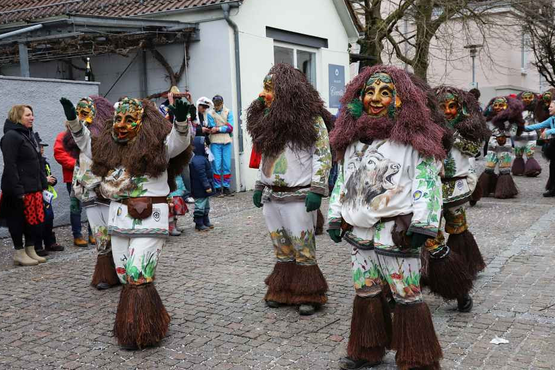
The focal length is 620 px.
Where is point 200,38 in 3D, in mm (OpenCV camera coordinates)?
(-1676, -3163, 13450)

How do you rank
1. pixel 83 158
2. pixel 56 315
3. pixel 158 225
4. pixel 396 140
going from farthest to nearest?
pixel 83 158
pixel 56 315
pixel 158 225
pixel 396 140

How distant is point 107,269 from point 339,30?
12688 millimetres

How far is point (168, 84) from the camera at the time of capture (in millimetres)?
13924

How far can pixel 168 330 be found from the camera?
5.05 metres

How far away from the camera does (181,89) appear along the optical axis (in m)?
13.8

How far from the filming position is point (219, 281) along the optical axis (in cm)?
665

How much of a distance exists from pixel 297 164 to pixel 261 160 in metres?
0.39

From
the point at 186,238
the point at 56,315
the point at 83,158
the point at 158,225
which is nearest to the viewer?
the point at 158,225

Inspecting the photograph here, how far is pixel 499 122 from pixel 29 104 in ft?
28.8

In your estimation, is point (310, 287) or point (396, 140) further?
point (310, 287)

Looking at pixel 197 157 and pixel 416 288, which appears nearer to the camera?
pixel 416 288

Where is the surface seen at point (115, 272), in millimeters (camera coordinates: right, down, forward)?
(-1672, 908, 6382)

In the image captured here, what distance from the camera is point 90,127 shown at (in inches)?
252

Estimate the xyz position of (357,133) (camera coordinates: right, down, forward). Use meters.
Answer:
(0.53, -0.34, 4.07)

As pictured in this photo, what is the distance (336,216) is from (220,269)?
10.5ft

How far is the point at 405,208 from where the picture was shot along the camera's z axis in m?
3.95

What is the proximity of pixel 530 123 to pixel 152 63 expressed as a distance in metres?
9.16

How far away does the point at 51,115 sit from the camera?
10.2 meters

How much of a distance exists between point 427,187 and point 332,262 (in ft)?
11.5

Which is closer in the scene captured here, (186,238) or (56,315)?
(56,315)

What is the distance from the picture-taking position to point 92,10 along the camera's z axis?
575 inches

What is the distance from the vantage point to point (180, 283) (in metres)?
6.61
